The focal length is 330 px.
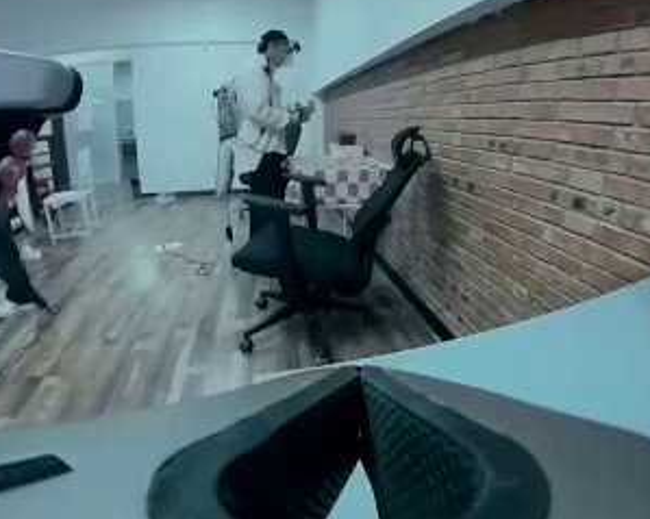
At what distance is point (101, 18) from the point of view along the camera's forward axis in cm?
325.5

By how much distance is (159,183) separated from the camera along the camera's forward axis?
172.57 inches

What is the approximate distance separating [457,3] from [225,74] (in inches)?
151.57

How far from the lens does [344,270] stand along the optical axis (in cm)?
137.0

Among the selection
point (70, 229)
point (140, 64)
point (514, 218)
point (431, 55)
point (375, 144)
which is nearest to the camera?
point (514, 218)

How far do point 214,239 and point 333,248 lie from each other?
1703 millimetres

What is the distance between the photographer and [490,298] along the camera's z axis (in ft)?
3.775

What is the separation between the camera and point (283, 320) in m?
1.789

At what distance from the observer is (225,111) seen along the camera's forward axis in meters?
1.970

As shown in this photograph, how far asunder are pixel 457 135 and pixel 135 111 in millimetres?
4415

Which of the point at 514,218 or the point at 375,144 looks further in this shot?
the point at 375,144

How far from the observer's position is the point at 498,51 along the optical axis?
0.879 metres

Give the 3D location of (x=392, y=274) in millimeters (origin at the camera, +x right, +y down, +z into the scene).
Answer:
(439, 105, 2129)

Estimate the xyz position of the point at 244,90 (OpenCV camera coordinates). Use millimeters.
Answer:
(-526, -1046, 1872)

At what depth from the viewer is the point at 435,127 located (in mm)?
1384

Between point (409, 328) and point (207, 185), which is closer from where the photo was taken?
point (409, 328)

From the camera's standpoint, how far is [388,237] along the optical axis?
7.191 feet

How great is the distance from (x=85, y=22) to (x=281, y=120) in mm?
3910

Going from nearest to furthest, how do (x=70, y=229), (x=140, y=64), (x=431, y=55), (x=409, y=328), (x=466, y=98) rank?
(x=466, y=98)
(x=431, y=55)
(x=409, y=328)
(x=70, y=229)
(x=140, y=64)

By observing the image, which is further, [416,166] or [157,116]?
[157,116]

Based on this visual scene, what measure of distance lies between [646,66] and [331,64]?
2830mm

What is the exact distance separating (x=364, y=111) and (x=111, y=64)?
13.163 ft

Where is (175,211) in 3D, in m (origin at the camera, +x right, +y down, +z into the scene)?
(-1.836, -0.544, 3.842)
